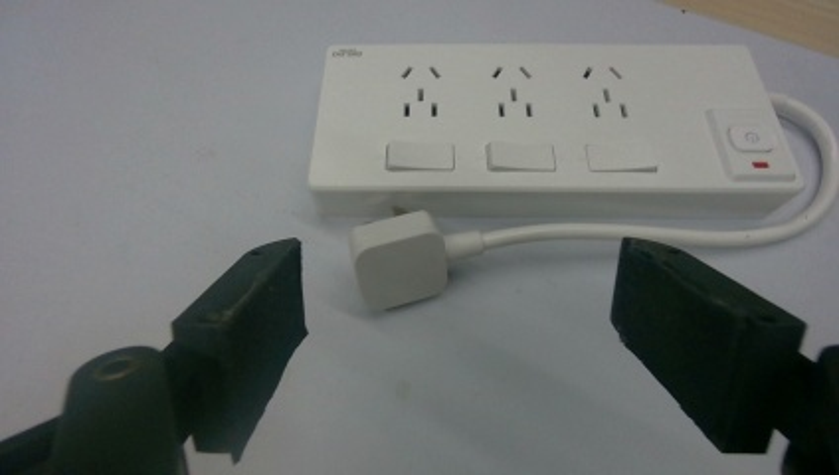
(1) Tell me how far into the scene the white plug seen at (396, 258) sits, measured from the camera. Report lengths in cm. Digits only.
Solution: 16.4
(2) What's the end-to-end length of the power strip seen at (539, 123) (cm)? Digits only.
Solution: 20.9
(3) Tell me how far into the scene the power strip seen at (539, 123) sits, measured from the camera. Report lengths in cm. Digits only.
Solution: 19.6
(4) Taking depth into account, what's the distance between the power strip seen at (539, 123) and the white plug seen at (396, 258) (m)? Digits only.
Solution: 0.093
